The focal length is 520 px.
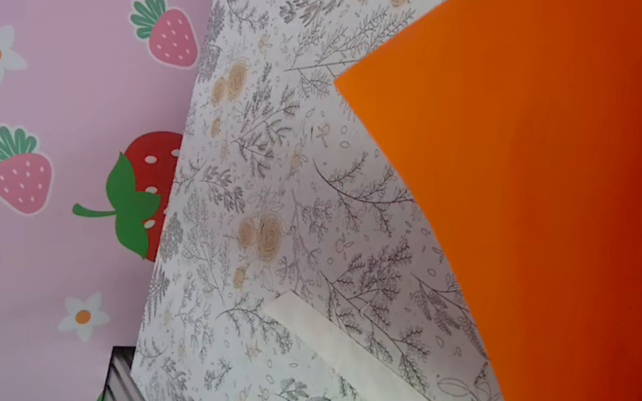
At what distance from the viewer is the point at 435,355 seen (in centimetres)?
29.0

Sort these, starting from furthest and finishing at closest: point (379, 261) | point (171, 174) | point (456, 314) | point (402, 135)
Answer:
point (171, 174) → point (379, 261) → point (456, 314) → point (402, 135)

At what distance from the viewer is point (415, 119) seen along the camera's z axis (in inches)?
3.79

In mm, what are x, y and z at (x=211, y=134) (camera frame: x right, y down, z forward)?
(-119, -67, 575)

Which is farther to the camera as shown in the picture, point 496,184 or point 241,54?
point 241,54

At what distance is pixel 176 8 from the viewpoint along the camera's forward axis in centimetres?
67.8

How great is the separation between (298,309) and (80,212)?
38.8cm

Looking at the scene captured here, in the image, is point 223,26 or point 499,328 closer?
point 499,328

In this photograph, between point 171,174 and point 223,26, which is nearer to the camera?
point 223,26

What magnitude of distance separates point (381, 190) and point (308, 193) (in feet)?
0.271

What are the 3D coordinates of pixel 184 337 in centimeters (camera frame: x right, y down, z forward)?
(-14.5, 13.7, 55.1)

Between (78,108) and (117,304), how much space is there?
9.64 inches

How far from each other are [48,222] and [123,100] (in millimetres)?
168

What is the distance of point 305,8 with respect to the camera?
1.528 ft

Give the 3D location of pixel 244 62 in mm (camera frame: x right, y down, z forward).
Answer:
(-79, -131, 543)

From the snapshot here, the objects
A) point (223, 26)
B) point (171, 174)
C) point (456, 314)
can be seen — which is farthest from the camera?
point (171, 174)

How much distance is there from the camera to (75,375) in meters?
0.689

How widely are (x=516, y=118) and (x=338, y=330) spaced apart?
0.268 m

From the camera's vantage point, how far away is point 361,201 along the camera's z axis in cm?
36.3

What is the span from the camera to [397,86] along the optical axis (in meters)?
0.097

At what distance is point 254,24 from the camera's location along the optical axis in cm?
53.7

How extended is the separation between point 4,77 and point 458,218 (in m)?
0.632

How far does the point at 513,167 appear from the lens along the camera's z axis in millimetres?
109
